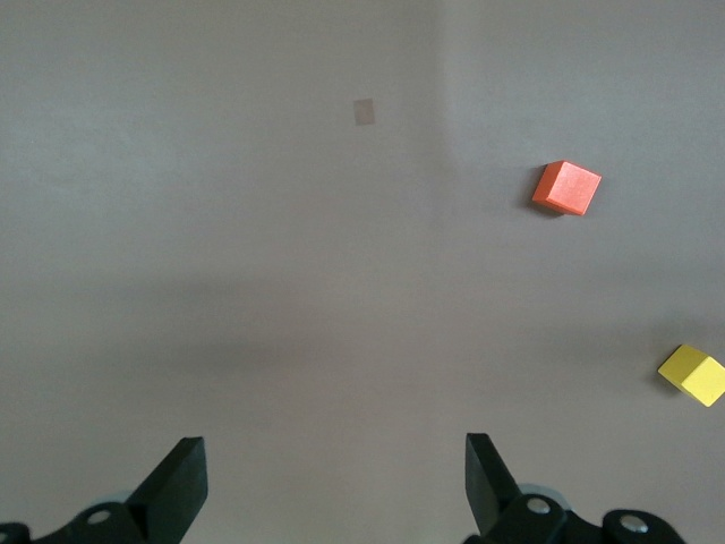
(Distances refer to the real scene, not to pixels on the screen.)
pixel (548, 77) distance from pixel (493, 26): 3.5 inches
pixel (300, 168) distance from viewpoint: 21.3 inches
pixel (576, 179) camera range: 19.4 inches
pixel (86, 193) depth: 21.6 inches
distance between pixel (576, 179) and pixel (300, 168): 12.7 inches
